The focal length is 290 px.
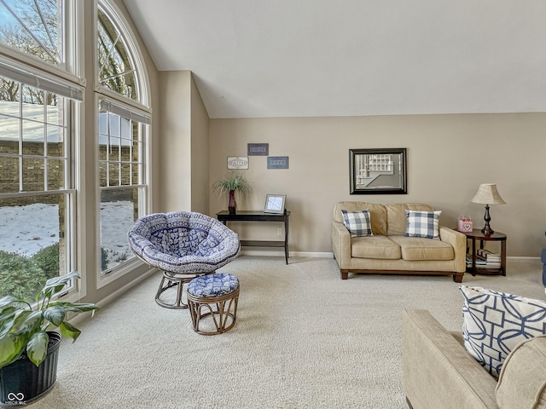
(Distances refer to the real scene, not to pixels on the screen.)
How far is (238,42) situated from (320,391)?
11.9 ft

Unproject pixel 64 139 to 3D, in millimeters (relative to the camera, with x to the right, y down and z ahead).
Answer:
(-1791, -560, 2475)

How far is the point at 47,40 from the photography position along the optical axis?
2336 mm

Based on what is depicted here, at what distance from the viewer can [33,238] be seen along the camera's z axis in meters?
2.26

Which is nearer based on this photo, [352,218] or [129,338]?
[129,338]

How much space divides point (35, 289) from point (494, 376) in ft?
9.67

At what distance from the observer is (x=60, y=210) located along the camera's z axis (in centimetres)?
248

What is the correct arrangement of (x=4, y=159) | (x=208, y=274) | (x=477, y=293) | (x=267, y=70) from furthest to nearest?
(x=267, y=70) → (x=208, y=274) → (x=4, y=159) → (x=477, y=293)

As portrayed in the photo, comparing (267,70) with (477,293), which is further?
(267,70)

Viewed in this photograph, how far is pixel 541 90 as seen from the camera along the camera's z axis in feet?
13.1

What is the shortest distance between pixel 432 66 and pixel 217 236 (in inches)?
135

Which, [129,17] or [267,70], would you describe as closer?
[129,17]

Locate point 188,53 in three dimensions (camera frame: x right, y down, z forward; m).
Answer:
(-1.08, -1.92, 3.66)

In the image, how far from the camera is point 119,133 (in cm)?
325

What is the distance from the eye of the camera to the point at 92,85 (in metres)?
2.72

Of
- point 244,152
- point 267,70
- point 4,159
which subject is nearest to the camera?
point 4,159

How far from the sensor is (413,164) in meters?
4.57

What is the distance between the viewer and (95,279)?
278cm

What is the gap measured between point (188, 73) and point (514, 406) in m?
4.31

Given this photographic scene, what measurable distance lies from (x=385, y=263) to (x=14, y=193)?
3.69 metres

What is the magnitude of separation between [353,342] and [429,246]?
1939 mm

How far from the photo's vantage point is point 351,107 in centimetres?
446

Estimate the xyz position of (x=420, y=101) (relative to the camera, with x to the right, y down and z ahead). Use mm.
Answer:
(2186, -1527, 4281)
